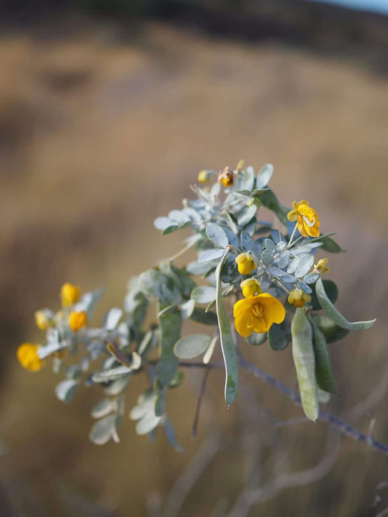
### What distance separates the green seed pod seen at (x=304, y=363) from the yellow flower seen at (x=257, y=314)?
3.7 cm

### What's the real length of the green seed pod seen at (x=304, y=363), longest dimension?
5.9 cm

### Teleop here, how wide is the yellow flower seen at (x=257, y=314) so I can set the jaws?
2.6 cm

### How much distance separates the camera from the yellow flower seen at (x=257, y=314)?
32.7 cm

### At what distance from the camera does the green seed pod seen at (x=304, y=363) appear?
33.5 cm

